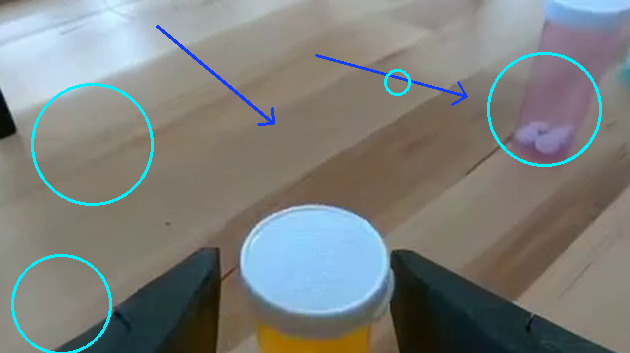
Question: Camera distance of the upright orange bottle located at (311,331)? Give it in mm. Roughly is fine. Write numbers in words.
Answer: eighty-one millimetres

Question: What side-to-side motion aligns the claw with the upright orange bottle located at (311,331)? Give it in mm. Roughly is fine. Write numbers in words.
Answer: three millimetres to the left

